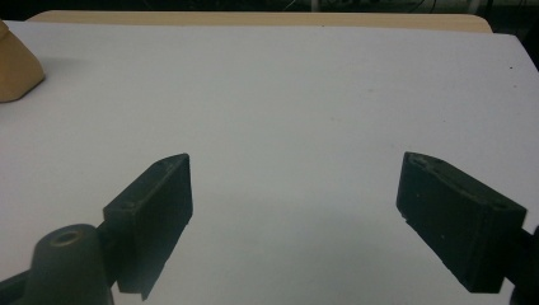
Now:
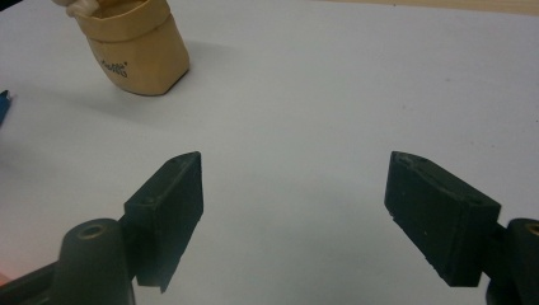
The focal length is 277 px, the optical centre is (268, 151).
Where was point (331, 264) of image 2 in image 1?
[266, 279]
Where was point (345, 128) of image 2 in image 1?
[279, 144]
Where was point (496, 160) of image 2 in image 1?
hidden
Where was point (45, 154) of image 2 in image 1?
out of view
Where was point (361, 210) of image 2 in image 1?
[295, 221]
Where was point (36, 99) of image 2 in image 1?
out of view
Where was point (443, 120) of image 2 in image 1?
[367, 127]
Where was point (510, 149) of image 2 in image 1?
[424, 149]
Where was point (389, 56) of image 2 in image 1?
[319, 73]
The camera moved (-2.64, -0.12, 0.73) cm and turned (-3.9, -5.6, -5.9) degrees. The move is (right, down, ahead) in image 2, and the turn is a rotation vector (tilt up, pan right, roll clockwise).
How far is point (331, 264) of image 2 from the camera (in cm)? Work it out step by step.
Same point in image 1: (266, 279)
Lens distortion: small
Corrected for the turn = (266, 279) rotated by (3.9, 5.6, 5.9) degrees = (281, 258)
Parallax in x = 281 - 331 = -50 px
Pixels from centre = 281 - 268 = 13 px
Depth = (focal length * move right - pixels from centre * move ahead) / parallax = (277 * (-2.64) - 13 * 0.73) / (-50) = (-731.28 - 9.49) / (-50) = -740.77 / (-50) = 14.8 cm
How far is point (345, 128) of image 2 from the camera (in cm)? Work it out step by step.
Same point in image 1: (279, 144)
Lens distortion: small
Corrected for the turn = (279, 144) rotated by (3.9, 5.6, 5.9) degrees = (308, 128)
Parallax in x = 308 - 345 = -37 px
Pixels from centre = 308 - 268 = 40 px
Depth = (focal length * move right - pixels from centre * move ahead) / parallax = (277 * (-2.64) - 40 * 0.73) / (-37) = (-731.28 - 29.2) / (-37) = -760.48 / (-37) = 20.6 cm
